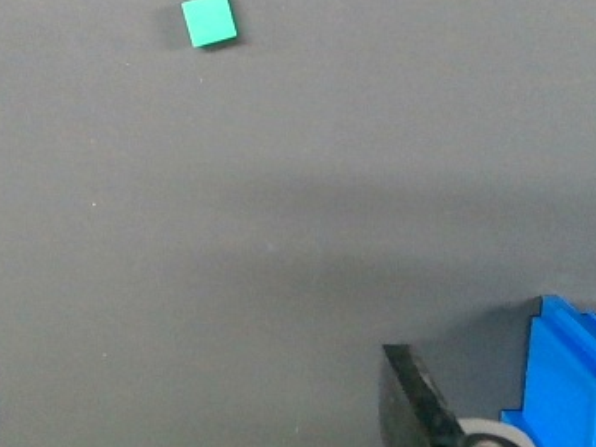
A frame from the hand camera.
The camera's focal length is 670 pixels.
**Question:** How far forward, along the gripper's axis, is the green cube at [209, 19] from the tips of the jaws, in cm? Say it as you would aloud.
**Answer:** thirty-seven centimetres

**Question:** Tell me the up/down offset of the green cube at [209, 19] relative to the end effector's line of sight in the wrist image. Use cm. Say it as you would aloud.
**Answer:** twelve centimetres up

